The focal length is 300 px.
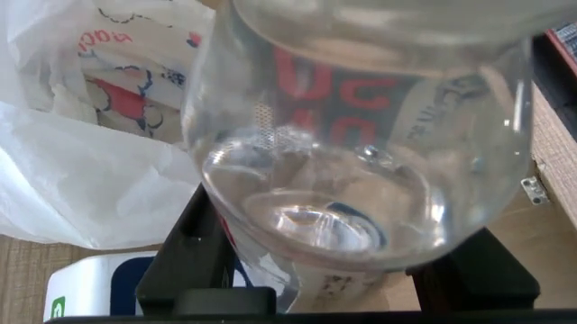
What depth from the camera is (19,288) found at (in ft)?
0.545

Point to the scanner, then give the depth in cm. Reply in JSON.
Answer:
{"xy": [90, 292], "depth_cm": 14.5}

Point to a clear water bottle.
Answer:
(361,154)

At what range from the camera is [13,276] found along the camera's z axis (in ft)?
0.545

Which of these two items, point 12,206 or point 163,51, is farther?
point 163,51

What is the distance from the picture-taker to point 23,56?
8.04 inches

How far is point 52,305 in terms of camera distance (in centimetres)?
16.0

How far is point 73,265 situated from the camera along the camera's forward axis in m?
0.157

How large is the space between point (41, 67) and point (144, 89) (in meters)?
0.076

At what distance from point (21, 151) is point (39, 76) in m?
0.114

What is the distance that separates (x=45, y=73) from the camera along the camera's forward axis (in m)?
0.211

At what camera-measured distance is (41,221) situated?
0.453 feet

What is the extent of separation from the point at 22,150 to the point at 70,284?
75 millimetres

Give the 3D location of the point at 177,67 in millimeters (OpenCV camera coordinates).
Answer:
(-113, -94, 294)

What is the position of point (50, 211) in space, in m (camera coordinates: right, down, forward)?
(-0.110, 0.023, 0.134)

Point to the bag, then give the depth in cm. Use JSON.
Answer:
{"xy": [81, 135], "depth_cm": 14.0}

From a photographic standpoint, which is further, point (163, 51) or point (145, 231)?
point (163, 51)

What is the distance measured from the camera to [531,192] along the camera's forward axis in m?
0.246

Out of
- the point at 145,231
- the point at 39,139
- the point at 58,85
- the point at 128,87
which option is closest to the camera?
the point at 39,139

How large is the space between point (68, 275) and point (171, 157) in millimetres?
84
